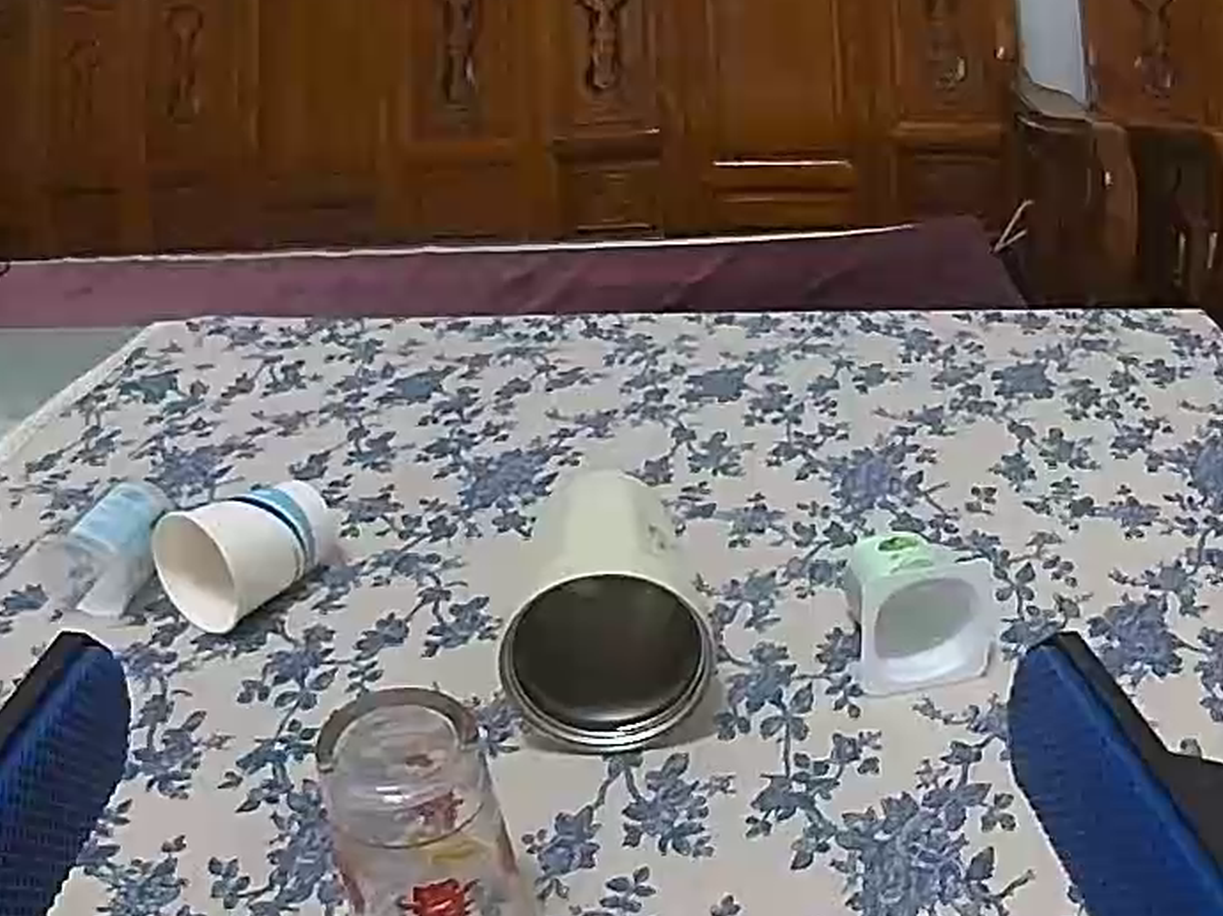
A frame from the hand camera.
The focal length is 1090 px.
1. Please work out how wide the cup @ (224,553) is. Report lengths in m.
Approximately 0.060 meters.
